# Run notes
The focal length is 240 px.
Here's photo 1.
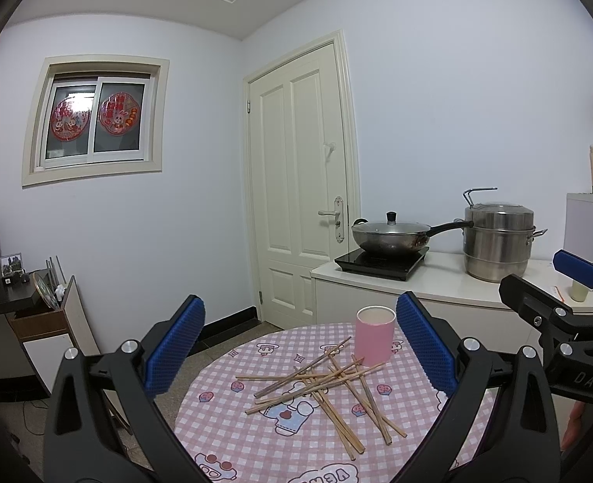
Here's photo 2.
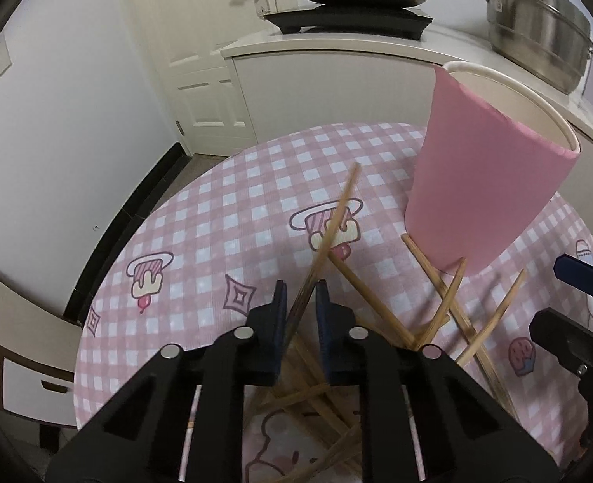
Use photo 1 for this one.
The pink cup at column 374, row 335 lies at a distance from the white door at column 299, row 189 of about four feet.
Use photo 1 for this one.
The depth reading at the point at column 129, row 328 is four feet.
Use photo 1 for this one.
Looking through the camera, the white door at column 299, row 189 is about five feet away.
